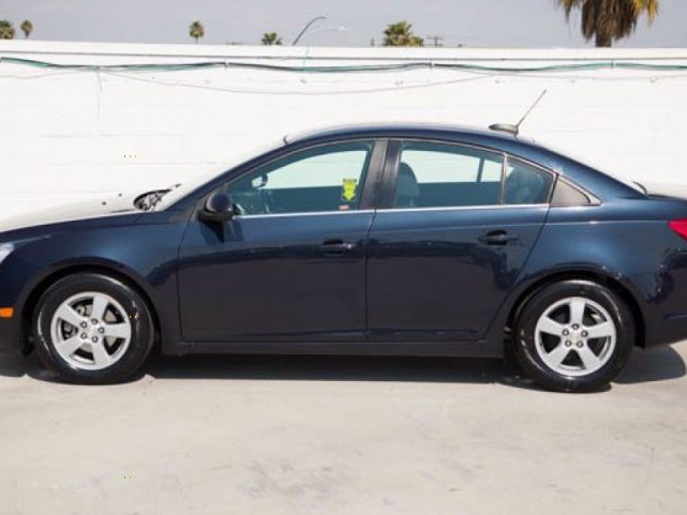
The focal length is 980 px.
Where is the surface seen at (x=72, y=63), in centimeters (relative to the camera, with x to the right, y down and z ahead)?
(-241, -172, 870)

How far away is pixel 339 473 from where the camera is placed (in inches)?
179

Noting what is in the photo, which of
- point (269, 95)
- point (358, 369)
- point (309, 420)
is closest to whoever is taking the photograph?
point (309, 420)

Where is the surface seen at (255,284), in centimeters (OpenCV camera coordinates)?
(-51, 16, 572)

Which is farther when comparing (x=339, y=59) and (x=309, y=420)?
(x=339, y=59)

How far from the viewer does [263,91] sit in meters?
9.07

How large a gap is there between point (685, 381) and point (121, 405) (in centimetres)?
342

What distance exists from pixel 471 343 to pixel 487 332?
114 mm

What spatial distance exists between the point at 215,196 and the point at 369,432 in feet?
5.38

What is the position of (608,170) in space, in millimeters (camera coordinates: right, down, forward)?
(1610, -528, 5972)

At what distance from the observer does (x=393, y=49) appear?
30.3 feet

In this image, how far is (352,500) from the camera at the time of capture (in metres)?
4.23

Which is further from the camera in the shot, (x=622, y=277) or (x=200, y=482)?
(x=622, y=277)

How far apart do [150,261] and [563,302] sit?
7.93 ft

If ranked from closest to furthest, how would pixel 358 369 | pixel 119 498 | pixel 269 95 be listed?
pixel 119 498 < pixel 358 369 < pixel 269 95

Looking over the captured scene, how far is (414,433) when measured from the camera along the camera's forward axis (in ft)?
16.7

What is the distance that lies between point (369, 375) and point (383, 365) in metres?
0.25

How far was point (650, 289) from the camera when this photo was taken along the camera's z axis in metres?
5.67

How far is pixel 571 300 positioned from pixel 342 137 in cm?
166

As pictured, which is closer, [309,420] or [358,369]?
[309,420]

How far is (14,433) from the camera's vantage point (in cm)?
507

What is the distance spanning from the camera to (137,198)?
21.4ft

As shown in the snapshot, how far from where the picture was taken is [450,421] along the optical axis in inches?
208
